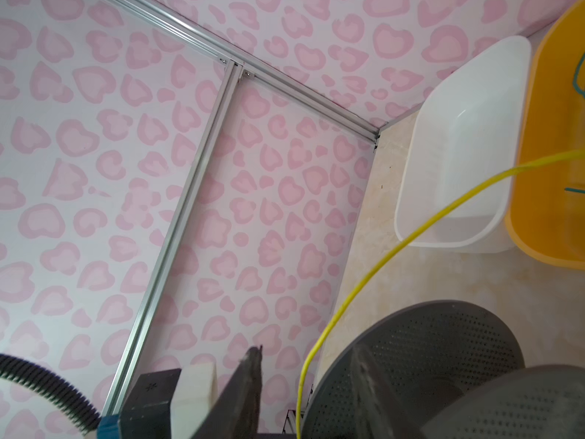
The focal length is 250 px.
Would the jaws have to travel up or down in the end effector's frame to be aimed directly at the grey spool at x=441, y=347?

down

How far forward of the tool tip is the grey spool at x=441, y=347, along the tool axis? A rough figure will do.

about 6cm

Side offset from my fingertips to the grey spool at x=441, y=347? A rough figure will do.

10cm right

